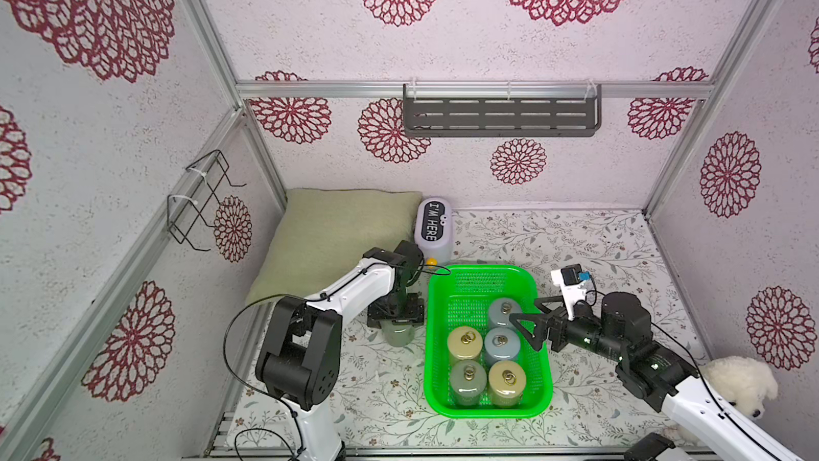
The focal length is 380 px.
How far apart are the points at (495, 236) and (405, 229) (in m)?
0.293
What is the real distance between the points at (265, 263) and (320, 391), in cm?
62.0
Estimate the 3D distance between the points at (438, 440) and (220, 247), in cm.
68.5
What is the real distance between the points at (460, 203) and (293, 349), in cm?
83.9
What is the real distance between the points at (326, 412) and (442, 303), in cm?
47.1
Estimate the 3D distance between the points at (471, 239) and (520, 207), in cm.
22.2
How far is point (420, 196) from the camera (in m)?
1.237
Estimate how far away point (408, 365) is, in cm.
91.2
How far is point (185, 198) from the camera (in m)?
0.753
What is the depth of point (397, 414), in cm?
84.2
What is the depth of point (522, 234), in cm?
118.4
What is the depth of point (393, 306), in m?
0.793
